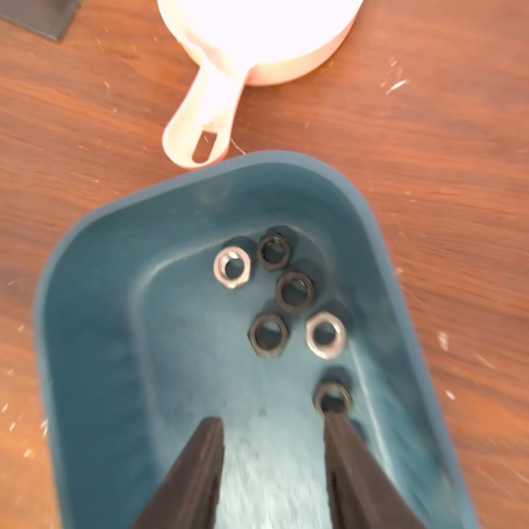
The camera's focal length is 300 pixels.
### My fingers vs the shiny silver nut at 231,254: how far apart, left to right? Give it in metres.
0.026 m to the left to line up with the shiny silver nut at 231,254.

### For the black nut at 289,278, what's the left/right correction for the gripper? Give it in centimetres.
Maybe 1.2 cm to the right.

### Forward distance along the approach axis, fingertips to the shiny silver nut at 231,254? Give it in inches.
4.6 in from the fingertips.

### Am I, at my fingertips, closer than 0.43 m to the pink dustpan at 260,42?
Yes.

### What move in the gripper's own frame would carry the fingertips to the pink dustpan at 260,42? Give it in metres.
Using the gripper's own axes, the move from the fingertips to the pink dustpan at 260,42 is 0.008 m to the left, 0.130 m up and 0.213 m forward.

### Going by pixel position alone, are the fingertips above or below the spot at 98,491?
In the shot, the fingertips are above the spot at 98,491.

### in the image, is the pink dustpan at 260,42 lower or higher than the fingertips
In the image, the pink dustpan at 260,42 appears higher than the fingertips.

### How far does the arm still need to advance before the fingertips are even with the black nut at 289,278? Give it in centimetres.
Estimated 10.2 cm.

